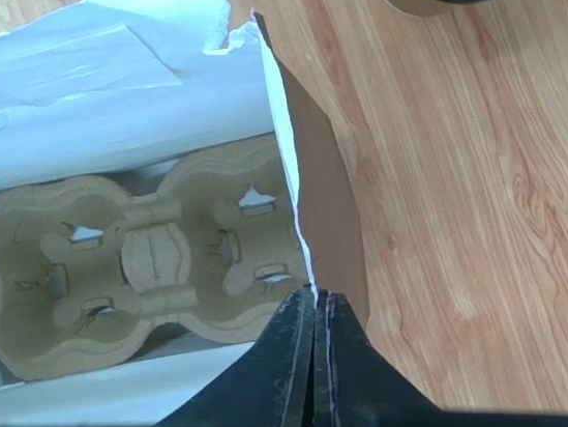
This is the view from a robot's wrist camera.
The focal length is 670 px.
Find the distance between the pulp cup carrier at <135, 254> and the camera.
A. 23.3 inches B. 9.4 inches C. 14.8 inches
C
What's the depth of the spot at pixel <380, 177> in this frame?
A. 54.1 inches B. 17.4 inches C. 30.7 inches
B
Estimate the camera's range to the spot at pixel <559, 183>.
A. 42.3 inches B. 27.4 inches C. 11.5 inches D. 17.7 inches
D
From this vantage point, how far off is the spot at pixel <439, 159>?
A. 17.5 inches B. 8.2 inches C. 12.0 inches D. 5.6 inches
A
